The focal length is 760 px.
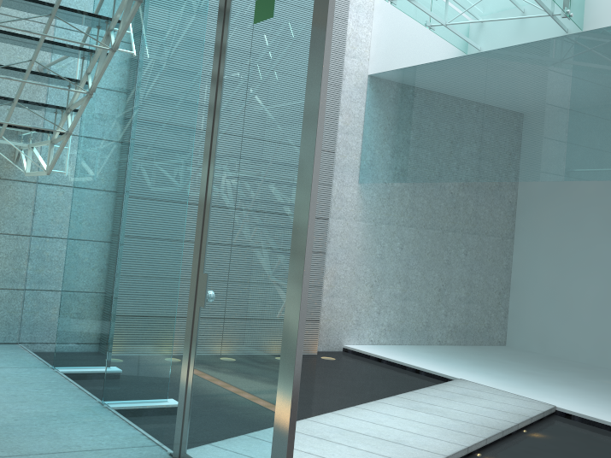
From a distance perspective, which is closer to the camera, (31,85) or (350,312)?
(31,85)

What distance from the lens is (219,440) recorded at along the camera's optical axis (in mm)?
2997

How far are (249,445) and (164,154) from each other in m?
1.55

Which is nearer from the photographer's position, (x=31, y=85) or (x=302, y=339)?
(x=302, y=339)

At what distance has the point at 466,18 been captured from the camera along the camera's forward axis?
625 cm

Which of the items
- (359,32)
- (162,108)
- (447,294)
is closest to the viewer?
(162,108)

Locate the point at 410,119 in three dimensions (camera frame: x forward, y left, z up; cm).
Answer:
(685, -95, 100)

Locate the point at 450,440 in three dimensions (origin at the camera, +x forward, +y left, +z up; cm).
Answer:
(411, -77, -112)

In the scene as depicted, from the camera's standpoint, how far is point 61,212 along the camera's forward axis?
5.05 metres

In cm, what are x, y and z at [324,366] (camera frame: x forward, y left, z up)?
(638, -15, -114)

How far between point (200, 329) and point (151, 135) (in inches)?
46.0

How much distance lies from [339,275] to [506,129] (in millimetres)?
2236

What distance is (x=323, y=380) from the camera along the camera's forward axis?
5.76 m

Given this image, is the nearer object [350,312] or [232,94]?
[232,94]

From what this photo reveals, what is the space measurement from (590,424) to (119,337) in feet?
10.4

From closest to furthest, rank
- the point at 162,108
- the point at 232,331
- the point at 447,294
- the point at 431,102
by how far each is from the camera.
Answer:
the point at 232,331
the point at 162,108
the point at 431,102
the point at 447,294

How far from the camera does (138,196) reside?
3.94 meters

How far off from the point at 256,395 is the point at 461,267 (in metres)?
5.77

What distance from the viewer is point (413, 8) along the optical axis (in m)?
5.44

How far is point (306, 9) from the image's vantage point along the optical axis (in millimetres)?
2740

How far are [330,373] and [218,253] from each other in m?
3.17

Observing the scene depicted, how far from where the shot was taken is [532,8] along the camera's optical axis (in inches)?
228

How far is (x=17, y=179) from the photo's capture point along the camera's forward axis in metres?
5.58
